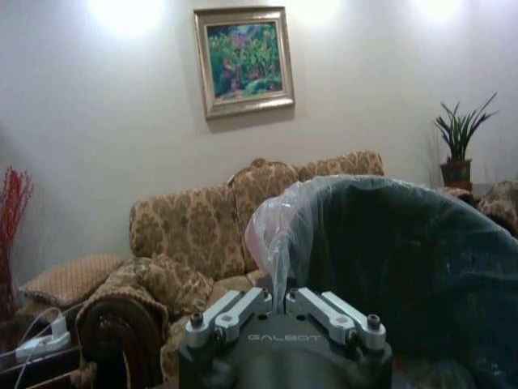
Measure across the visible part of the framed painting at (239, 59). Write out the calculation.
True size ≈ 76.8 cm
Endpoints: (200, 64), (289, 54)
Size in the image = √((289 − 200)² + (64 − 54)²) = 90 px
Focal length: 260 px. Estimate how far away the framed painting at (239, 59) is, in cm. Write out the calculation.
Depth = focal length × true size / size in the image = 260 × 76.8 / 90 = 221.9 cm
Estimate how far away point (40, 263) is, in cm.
186.8
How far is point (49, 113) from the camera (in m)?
1.879
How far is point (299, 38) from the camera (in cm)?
233.9
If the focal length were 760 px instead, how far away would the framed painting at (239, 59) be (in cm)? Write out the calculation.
Depth = focal length × true size / size in the image = 760 × 76.8 / 90 = 648.5 cm
